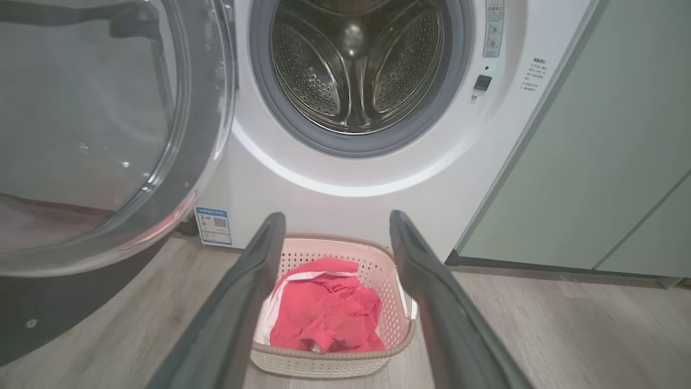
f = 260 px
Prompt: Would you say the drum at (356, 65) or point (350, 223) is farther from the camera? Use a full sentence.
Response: Seen from the camera, of the drum at (356, 65) and point (350, 223) the further one is point (350, 223).

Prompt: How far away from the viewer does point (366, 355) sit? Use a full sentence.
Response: Looking through the camera, point (366, 355) is about 401 mm away.

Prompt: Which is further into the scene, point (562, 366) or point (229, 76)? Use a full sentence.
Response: Given point (562, 366) and point (229, 76), the farther one from the lens is point (562, 366).

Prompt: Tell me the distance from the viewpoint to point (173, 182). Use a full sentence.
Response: From the viewpoint of this photo, point (173, 182) is 303 mm away.

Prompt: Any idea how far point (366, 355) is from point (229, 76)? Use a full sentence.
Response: The real-world distance between point (366, 355) and point (229, 76) is approximately 418 mm.

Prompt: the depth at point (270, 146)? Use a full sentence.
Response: From the lens, point (270, 146) is about 512 mm away.

